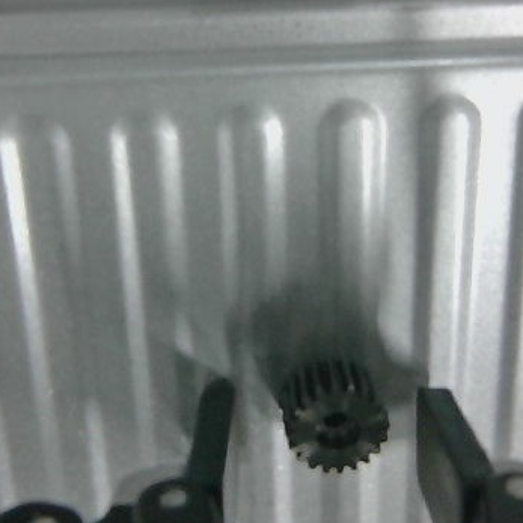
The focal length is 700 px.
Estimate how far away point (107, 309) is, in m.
0.144
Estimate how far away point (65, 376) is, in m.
0.147
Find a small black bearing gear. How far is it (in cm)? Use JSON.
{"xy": [335, 416], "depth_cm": 14.6}
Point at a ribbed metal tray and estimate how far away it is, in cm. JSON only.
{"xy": [91, 193], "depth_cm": 13.8}
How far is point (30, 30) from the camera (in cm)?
12.8
